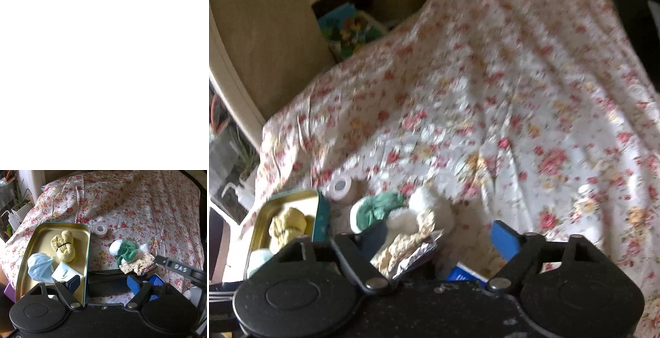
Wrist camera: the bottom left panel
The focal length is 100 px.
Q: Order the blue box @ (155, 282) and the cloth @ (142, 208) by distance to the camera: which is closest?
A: Should be the blue box.
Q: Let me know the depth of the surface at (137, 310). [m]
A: Close to 0.056m.
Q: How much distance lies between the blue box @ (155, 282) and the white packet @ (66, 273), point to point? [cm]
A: 24.6cm or so.
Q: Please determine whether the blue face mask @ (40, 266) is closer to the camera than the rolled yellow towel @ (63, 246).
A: Yes
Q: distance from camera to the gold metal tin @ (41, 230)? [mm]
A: About 293mm.
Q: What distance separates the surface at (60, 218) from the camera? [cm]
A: Roughly 30.8cm.
